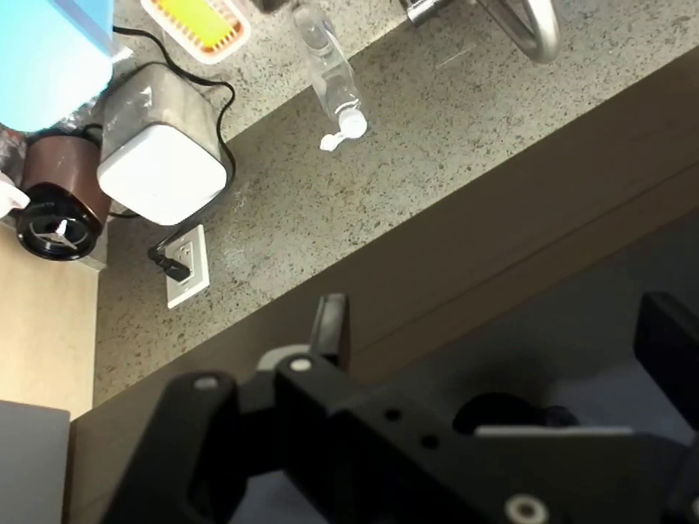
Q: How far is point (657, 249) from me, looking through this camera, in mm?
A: 193 mm
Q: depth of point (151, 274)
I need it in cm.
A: 81.1 cm
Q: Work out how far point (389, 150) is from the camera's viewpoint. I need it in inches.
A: 26.9 in
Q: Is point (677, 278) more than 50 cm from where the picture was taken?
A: nope
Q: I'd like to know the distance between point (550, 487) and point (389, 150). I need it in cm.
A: 63.8 cm
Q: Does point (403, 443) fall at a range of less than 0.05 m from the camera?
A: nope
